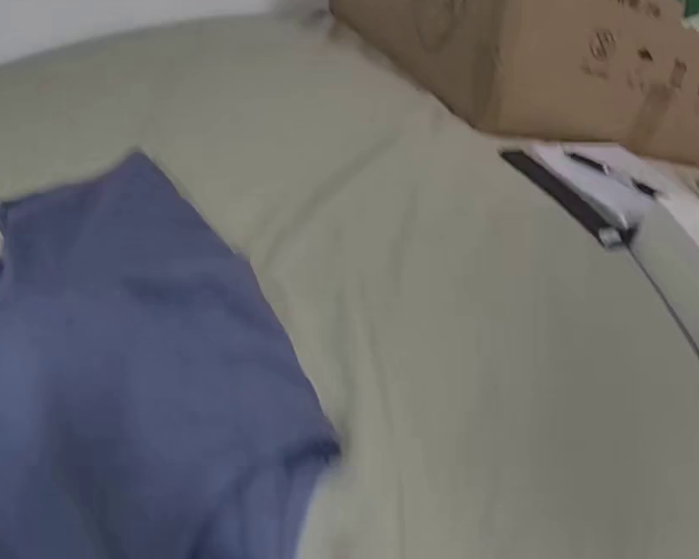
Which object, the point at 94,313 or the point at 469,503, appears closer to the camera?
the point at 469,503

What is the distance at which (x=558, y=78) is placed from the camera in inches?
21.64

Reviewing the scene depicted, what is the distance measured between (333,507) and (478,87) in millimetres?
515

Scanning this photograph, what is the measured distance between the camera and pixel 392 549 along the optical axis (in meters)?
0.216

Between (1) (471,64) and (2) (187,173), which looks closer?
(2) (187,173)

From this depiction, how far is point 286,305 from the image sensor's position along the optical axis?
12.66 inches

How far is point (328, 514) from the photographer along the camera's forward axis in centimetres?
22.5

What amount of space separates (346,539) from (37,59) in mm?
957

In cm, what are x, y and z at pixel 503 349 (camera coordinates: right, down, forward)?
(10.6, 4.2, 32.6)

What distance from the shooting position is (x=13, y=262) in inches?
12.57

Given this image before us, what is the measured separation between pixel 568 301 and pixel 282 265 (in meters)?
0.226

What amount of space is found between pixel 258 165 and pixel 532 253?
252 mm

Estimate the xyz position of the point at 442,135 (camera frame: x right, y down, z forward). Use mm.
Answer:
(110, -164, 549)

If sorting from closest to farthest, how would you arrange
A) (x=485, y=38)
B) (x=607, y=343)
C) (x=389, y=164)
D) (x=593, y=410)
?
(x=593, y=410) → (x=607, y=343) → (x=389, y=164) → (x=485, y=38)

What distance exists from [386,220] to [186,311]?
0.186m

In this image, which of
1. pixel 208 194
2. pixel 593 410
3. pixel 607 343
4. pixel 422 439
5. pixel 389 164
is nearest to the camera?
pixel 422 439

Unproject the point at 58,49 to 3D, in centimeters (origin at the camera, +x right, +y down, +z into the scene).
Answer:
(-51.2, -49.2, 78.8)

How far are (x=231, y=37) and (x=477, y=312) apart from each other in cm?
67.2

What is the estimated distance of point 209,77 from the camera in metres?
0.621

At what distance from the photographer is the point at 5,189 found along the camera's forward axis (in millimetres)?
409

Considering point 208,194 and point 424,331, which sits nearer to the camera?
point 424,331

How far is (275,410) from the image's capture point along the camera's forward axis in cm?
24.7

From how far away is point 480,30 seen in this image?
0.534 meters
